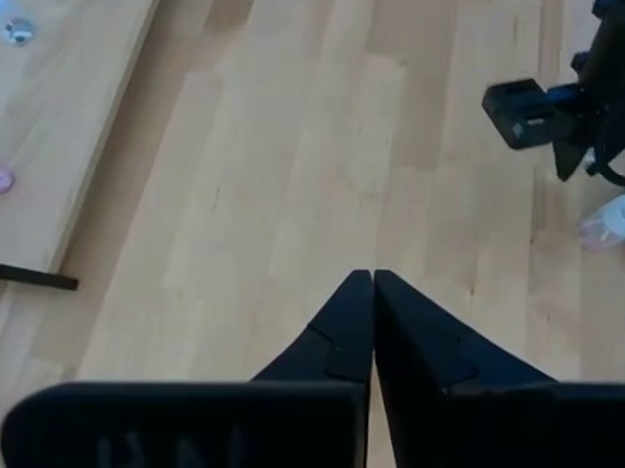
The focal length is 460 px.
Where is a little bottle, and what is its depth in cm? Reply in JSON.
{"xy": [622, 219], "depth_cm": 37.6}
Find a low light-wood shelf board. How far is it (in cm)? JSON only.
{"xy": [48, 85], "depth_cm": 44.7}
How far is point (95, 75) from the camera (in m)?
0.450
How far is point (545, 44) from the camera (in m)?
0.509
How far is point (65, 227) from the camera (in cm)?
39.8
